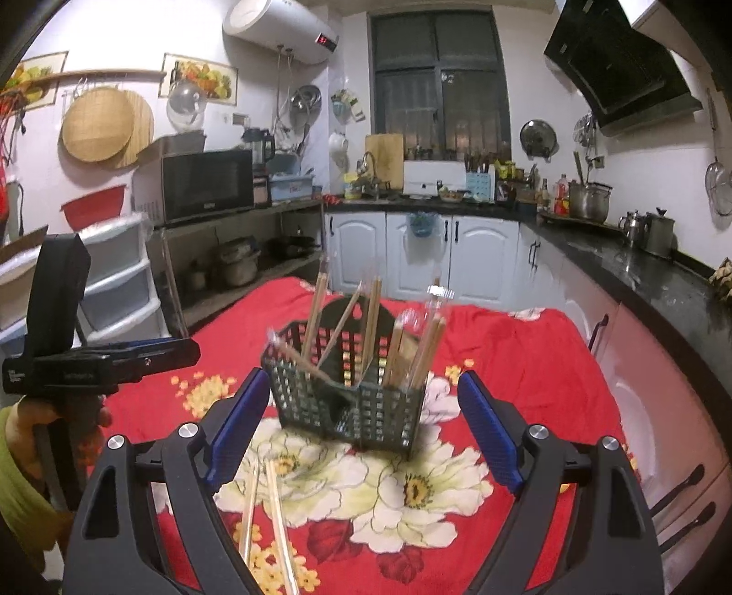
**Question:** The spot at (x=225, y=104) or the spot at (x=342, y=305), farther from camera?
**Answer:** The spot at (x=225, y=104).

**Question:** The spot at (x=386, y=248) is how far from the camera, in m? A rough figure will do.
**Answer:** 1.8 meters.

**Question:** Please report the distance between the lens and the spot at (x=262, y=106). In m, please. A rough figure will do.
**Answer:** 1.5 meters.

